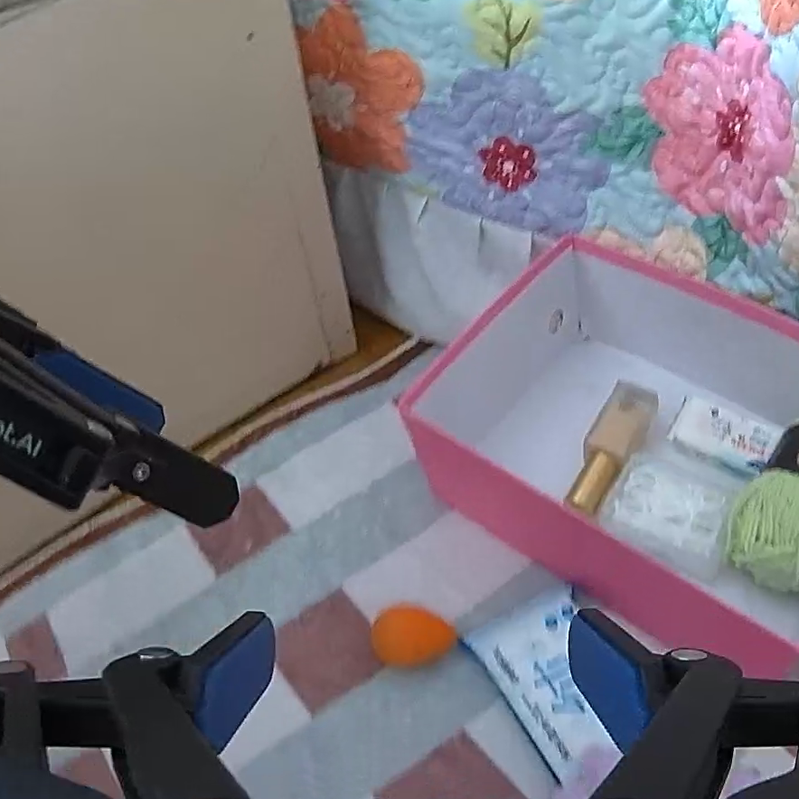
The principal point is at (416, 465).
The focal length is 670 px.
how far is the gold bottle from the camera along each axis (x right, y down, z forward)? give three numbers in centimetres. -> (12.6, -1.5, 45.1)
What are the camera-frame x, y, z coordinates of the green yarn ball, in centimetres? The axes are x right, y down, z forward. -> (21.8, 2.5, 35.5)
Locate the orange sponge in 3D relative to the camera. Output x, y, z in centimetres, where the axes are x right, y down, z forward. -> (-0.8, 9.9, 39.3)
quick one: x, y, z of the blue-white tissue pack from the camera in centimetres? axes x right, y down, z forward. -> (6.8, 12.6, 37.8)
